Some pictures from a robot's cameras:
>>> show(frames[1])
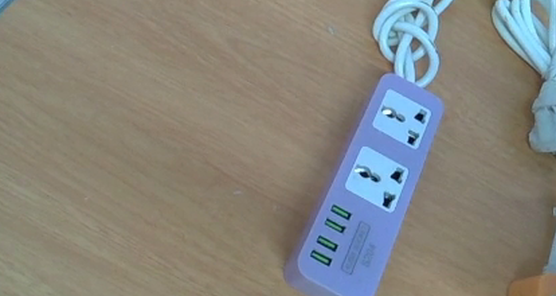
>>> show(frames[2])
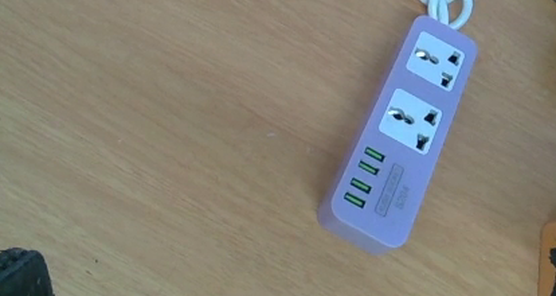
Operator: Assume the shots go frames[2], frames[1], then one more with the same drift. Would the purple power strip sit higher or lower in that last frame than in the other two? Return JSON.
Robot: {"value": "lower"}
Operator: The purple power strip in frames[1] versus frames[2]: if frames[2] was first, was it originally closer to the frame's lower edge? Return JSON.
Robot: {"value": "no"}
